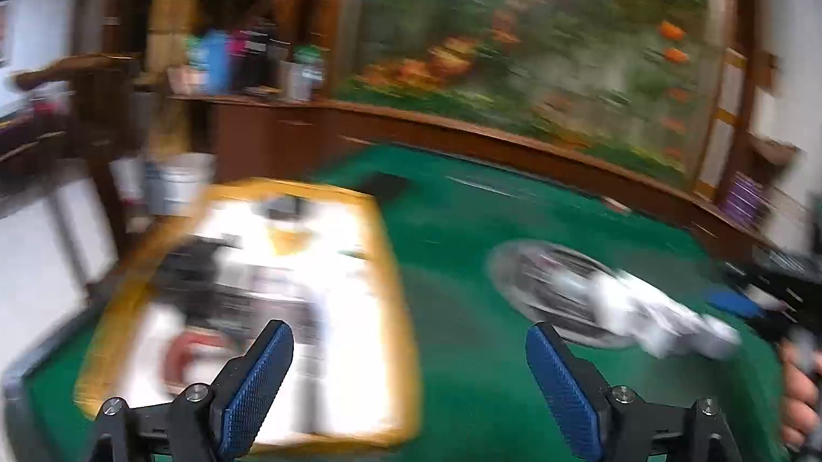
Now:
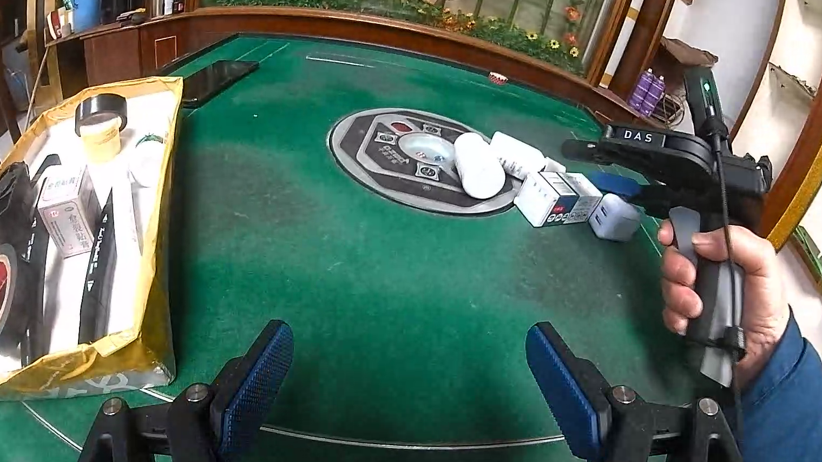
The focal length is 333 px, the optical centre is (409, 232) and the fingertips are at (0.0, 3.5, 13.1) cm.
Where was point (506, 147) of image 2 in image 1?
[635, 288]
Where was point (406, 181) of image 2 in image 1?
[558, 316]
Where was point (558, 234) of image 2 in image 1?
[677, 367]
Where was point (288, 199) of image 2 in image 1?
[465, 323]
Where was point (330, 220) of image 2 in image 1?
[503, 345]
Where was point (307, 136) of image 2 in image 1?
[472, 265]
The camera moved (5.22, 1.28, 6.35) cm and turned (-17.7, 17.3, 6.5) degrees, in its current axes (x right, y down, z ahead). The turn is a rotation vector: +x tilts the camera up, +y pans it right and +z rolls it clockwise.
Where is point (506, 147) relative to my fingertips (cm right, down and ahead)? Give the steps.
Same point in image 1: (635, 288)
Lens distortion: too large to triangulate
Depth by eye ~ 29.4 cm
Right of the camera ~ 9.1 cm
Down from the camera ~ -7.9 cm
Offset = (right, down, depth) - fingertips = (9.1, -7.9, 29.4) - (0.0, 3.5, 13.1) = (9.1, -11.4, 16.3) cm
Between the fingers? no
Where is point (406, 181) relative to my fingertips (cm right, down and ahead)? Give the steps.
Same point in image 1: (558, 316)
Lens distortion: too large to triangulate
Depth by eye ~ 26.7 cm
Right of the camera = (x - centre x) * depth / focal length = (406 - 409) * 26.7 / 333 = -0.2 cm
Down from the camera = (y - centre y) * depth / focal length = (181 - 232) * 26.7 / 333 = -4.1 cm
Offset = (right, down, depth) - fingertips = (-0.2, -4.1, 26.7) - (0.0, 3.5, 13.1) = (-0.2, -7.6, 13.6) cm
Between the fingers? no
